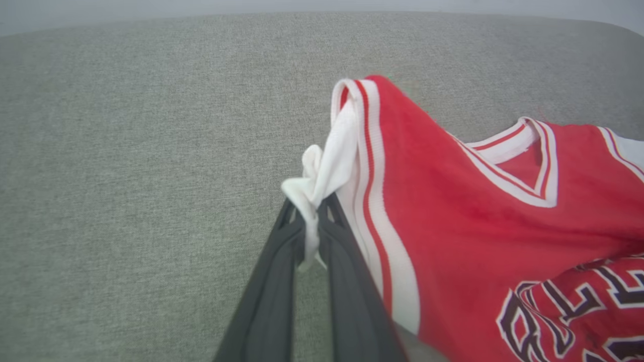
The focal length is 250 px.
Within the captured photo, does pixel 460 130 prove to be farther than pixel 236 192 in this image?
Yes

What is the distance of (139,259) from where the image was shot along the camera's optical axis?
14.7 centimetres

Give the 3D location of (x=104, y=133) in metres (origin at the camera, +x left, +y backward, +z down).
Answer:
(0.166, -0.185, -0.030)

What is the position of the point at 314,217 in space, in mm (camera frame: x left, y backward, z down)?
(2, -84, 15)

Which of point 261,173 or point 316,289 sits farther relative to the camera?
point 261,173

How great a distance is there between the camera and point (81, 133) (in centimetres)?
18.4

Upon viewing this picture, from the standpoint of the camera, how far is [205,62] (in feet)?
0.757

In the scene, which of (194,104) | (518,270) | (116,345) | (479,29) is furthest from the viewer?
(479,29)

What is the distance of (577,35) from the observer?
329mm

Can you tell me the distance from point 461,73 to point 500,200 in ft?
0.489

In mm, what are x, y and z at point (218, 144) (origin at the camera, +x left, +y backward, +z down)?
(77, -187, -21)

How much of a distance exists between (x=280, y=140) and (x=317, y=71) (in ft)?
0.281

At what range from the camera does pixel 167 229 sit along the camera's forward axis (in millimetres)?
156

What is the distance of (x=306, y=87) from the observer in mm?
221

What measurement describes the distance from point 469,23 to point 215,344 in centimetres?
42.3

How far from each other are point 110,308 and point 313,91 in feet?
0.683

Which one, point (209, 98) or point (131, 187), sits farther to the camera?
point (209, 98)

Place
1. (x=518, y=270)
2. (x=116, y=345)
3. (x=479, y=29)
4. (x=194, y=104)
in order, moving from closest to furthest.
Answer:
(x=116, y=345) < (x=518, y=270) < (x=194, y=104) < (x=479, y=29)

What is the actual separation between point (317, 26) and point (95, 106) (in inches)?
8.93

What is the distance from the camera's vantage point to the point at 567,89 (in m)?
0.257

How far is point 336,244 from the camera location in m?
0.072

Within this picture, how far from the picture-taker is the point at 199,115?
19.9 centimetres

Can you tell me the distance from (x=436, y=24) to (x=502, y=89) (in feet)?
0.399
